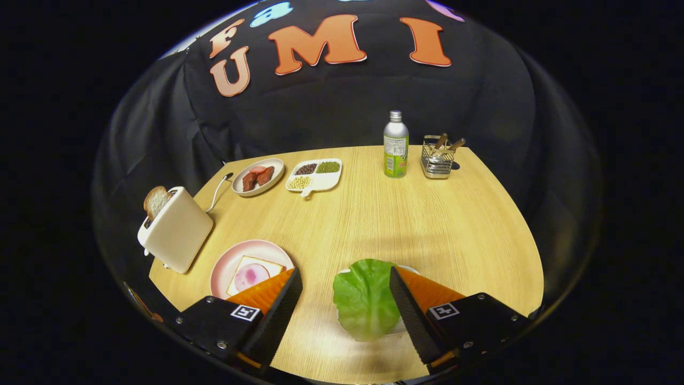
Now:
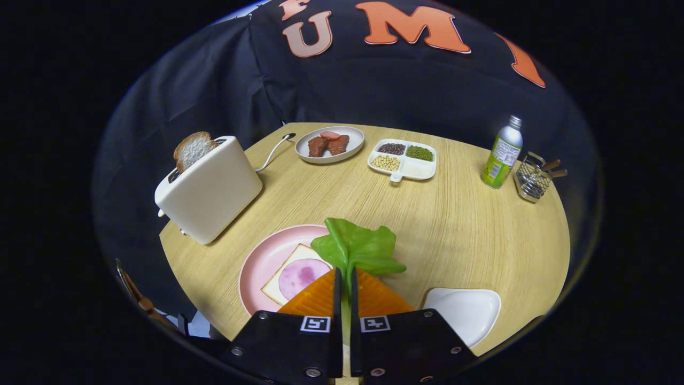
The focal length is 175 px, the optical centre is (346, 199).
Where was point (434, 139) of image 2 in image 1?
[345, 150]
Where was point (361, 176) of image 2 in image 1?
[283, 198]
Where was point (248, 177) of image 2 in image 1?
[201, 217]
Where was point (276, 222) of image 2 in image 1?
[227, 246]
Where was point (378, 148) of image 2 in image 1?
[295, 172]
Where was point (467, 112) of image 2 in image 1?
[371, 117]
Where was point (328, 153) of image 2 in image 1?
[257, 185]
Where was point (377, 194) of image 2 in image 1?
[294, 209]
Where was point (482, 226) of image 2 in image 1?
[385, 214]
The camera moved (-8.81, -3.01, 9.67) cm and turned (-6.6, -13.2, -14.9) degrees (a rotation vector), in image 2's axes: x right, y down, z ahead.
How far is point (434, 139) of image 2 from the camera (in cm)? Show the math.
In image 1: (345, 150)
Lens distortion: too large to triangulate
Depth by eye ≈ 47.6 cm
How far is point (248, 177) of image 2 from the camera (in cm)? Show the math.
In image 1: (201, 217)
Lens distortion: too large to triangulate
Depth by eye ≈ 32.8 cm
